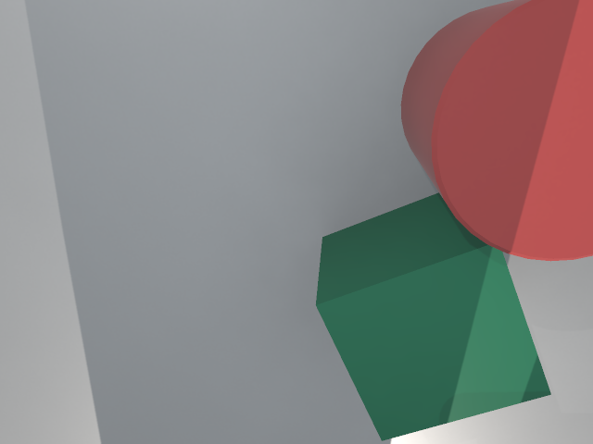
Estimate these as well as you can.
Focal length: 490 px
Query: Based on this photo, what's the distance between the cylinder at x=555, y=122 and the cube at x=425, y=319? [centimeters] Answer in JSON.
Result: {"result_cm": 4.2}
Query: How far does the camera sit from the cylinder at x=555, y=122? [centimeters] Answer in JSON.
Result: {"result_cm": 7.2}
Query: What's the distance from my viewpoint to the cube at x=425, y=319? [centimeters] Answer in JSON.
Result: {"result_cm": 9.3}
Query: The point at x=43, y=149 closer than 5.3 cm to the lens? Answer in JSON.
Result: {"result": false}
Query: Which lies at a shorter distance from the camera: the point at x=356, y=267 or the point at x=86, y=158? Answer in JSON.
Result: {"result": "point at x=356, y=267"}
Query: Determine whether the point at x=68, y=39 is located at a distance greater than 30 cm from the camera. Answer in JSON.
Result: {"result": false}
Query: From the camera, how far is the point at x=437, y=35? [centimeters] Answer in JSON.
Result: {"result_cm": 10.3}
